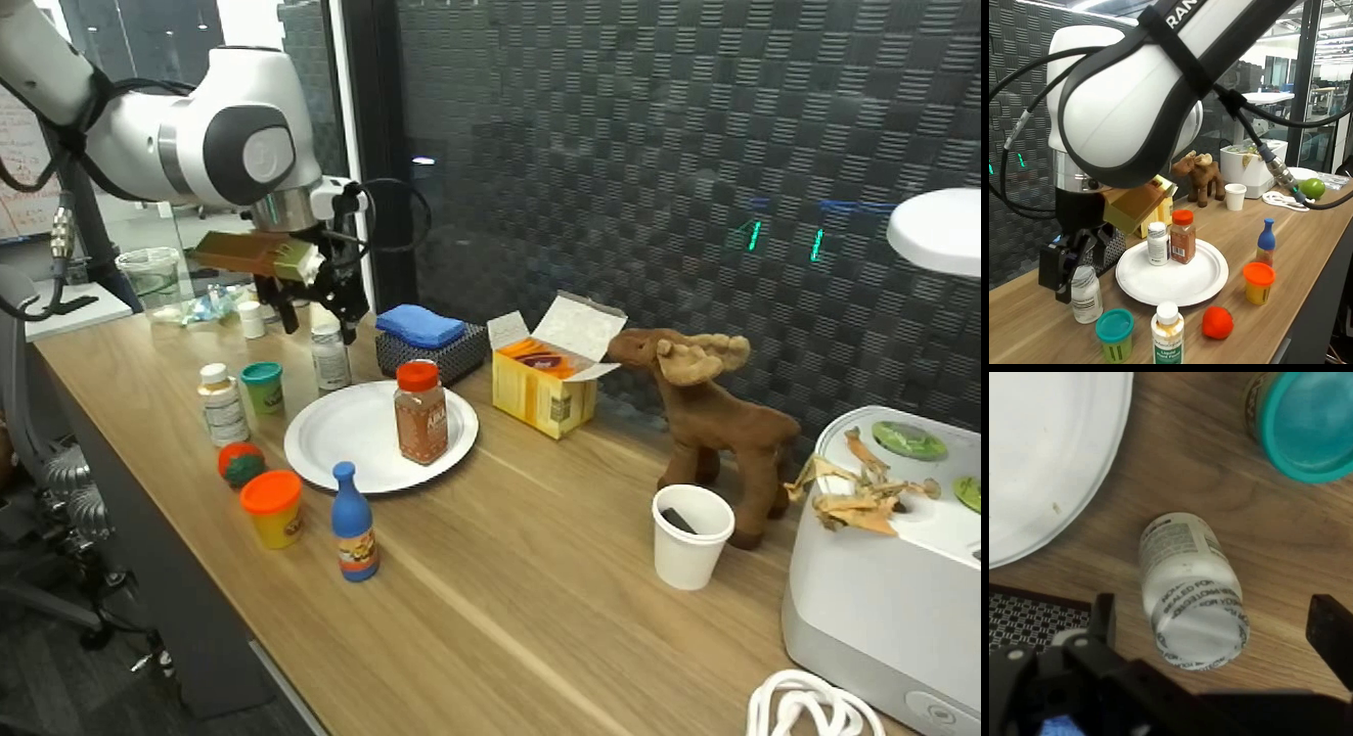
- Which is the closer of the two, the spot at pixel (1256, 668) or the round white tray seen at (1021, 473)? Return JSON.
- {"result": "round white tray seen at (1021, 473)"}
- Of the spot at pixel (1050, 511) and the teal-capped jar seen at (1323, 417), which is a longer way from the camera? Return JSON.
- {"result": "spot at pixel (1050, 511)"}
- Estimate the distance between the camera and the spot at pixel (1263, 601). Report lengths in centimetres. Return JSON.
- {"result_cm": 25.6}
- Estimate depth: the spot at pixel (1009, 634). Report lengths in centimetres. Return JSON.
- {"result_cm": 18.8}
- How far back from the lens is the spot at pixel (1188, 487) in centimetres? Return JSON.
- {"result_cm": 21.1}
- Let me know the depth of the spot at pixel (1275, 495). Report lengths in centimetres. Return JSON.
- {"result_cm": 22.0}
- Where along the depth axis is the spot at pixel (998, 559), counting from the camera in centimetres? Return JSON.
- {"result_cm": 19.7}
